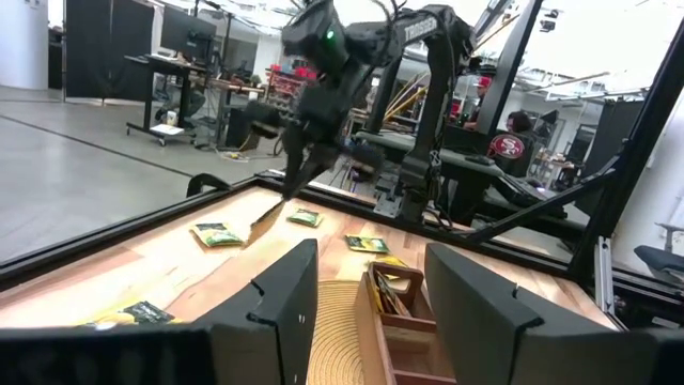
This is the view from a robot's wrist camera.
- How far from the camera would you say pixel (x=578, y=309) is?
- About 22.5 inches.
- how far pixel (x=283, y=236) from pixel (x=376, y=59)
- I'd say 11.9 inches.
- what depth is pixel (x=486, y=123) at
- About 43.8 inches.
- Need depth of pixel (x=647, y=45) from the camera.
- Its depth is about 133.1 inches.
- how far away is pixel (x=655, y=175) from the camera in this shot
- It's roughly 112.9 inches from the lens.
- Tell me if pixel (x=114, y=274) is nearer to the camera than 20 inches. (Y/N)
- Y
